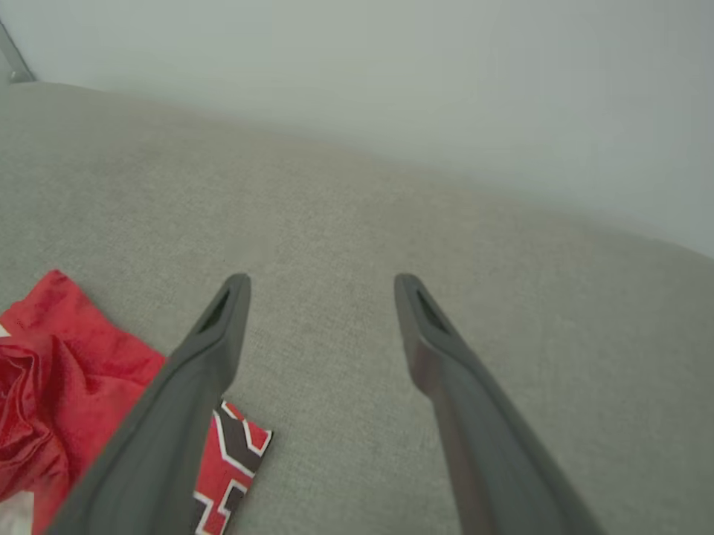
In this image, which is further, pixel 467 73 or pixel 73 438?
pixel 467 73

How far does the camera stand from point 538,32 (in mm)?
433

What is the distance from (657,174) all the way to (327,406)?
1.723 ft

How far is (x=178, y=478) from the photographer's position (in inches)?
2.31

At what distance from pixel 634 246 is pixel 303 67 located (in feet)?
1.61

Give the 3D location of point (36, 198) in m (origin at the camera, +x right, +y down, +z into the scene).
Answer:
(-0.336, -0.072, 0.344)

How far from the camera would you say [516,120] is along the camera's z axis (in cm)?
51.2

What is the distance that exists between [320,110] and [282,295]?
41.1cm

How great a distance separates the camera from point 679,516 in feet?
0.79

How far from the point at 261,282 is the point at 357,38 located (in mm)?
391

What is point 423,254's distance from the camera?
1.130ft

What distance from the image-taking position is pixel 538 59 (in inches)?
17.82

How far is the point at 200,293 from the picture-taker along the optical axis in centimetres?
29.3

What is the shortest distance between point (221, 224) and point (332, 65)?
33.8cm

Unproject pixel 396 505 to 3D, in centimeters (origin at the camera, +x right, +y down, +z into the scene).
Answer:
(2.3, 14.4, 22.4)

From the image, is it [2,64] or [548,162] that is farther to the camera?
[2,64]

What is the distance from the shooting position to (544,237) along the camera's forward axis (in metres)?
0.38

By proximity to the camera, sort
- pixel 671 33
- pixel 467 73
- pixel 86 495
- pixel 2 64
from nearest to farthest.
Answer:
pixel 86 495
pixel 671 33
pixel 467 73
pixel 2 64

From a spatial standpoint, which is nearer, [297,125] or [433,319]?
[433,319]

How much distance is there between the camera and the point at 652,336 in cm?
32.1

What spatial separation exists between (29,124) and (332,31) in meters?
0.43

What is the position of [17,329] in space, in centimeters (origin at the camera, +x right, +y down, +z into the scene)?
(-23.7, 4.4, 22.8)

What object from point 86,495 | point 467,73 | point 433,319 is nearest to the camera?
point 86,495
